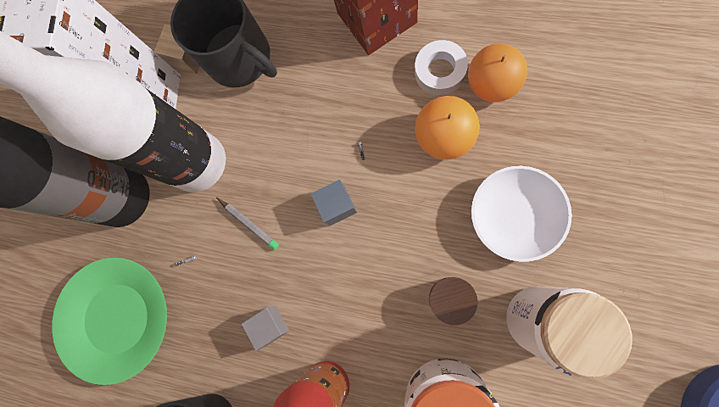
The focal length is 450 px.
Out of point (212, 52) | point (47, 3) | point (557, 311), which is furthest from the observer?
point (212, 52)

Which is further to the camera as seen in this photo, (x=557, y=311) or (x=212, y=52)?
(x=212, y=52)

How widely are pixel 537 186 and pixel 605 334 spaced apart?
0.189 m

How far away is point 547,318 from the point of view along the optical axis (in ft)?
1.122

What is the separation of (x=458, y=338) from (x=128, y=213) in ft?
1.312

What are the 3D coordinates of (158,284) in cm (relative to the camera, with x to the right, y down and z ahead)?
(-22.9, 9.3, 51.0)

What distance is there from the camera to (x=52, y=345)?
53.0cm

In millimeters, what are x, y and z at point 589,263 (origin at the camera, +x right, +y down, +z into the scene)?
(244, 63, 473)

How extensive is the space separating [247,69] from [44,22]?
0.661 ft

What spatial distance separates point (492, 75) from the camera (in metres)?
0.465

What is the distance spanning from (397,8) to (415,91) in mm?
93

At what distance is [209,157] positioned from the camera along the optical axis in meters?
0.499

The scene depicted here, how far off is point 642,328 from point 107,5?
2.480ft

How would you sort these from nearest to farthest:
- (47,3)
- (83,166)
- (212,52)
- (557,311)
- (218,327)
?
1. (557,311)
2. (47,3)
3. (83,166)
4. (212,52)
5. (218,327)

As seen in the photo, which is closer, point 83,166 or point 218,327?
point 83,166

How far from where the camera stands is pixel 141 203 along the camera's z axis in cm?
53.2

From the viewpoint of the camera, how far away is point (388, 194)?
0.511 metres

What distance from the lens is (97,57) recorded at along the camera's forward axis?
0.422m

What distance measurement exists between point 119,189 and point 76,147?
14.2 cm

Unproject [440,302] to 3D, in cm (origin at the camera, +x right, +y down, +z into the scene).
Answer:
(8.2, 10.0, 45.0)

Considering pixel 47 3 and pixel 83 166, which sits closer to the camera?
pixel 47 3

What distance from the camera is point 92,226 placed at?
0.549m

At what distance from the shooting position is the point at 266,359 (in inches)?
19.58
